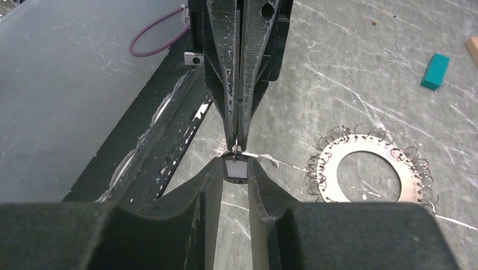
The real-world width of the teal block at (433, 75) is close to 2.8cm.
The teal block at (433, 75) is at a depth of 41.0cm.
